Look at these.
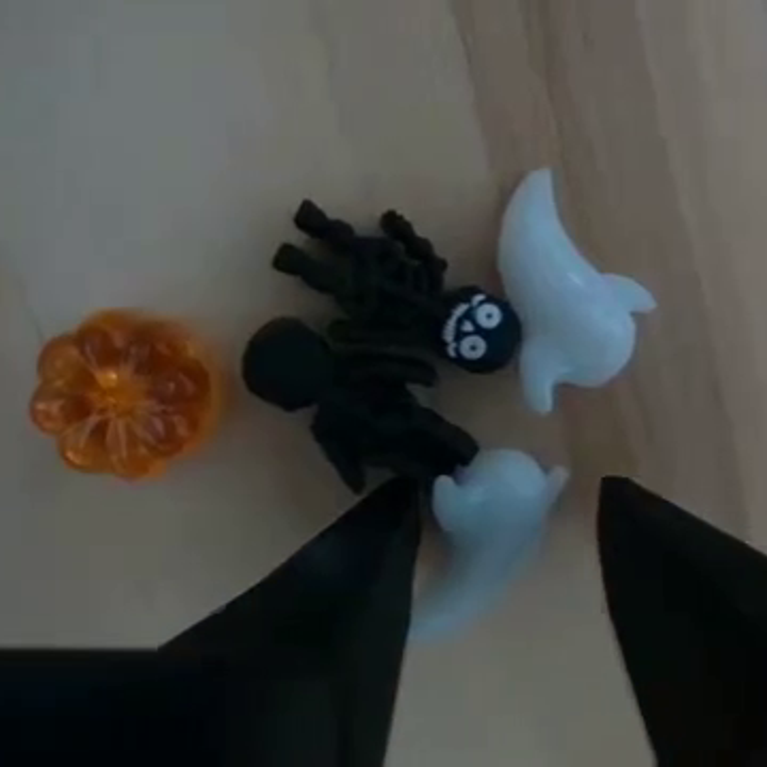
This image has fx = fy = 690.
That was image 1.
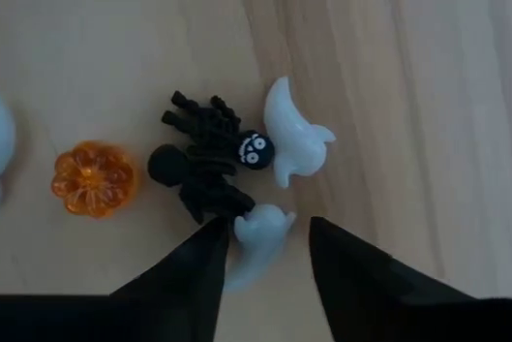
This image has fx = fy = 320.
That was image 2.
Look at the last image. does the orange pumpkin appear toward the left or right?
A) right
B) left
B) left
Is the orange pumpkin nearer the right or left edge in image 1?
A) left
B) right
A) left
